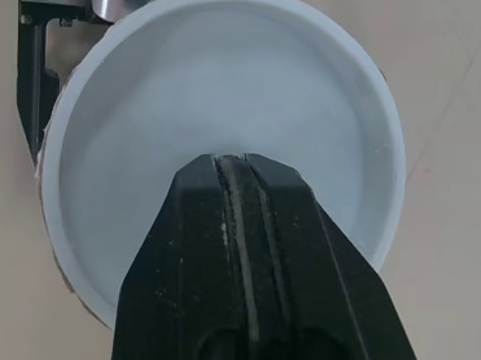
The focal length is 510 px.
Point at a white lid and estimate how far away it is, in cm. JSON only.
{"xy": [214, 70], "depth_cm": 10.1}
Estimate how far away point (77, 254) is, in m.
0.095
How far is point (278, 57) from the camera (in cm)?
10.2
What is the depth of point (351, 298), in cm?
6.1
